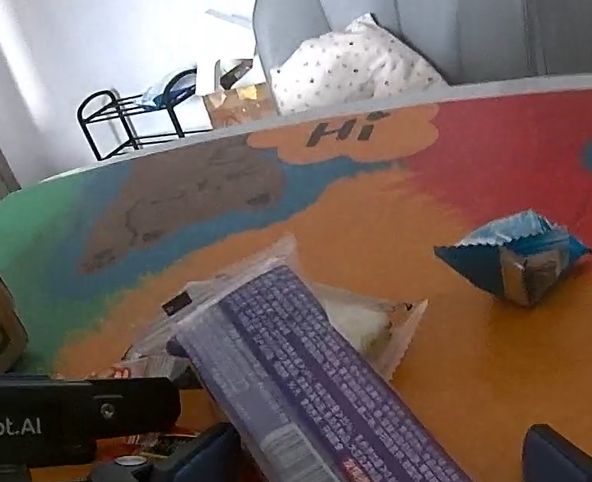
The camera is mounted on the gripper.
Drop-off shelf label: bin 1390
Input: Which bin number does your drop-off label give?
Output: The label gives bin 1390.
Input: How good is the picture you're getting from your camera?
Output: Grainy and a bit soft, with a bright background.
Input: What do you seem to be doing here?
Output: I seem to be picking up or sorting packaged items on a table.
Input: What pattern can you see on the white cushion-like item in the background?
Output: It has small dark spots scattered over it.
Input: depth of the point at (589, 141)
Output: About 29.1 cm
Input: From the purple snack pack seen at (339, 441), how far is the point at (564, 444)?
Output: About 5.3 cm
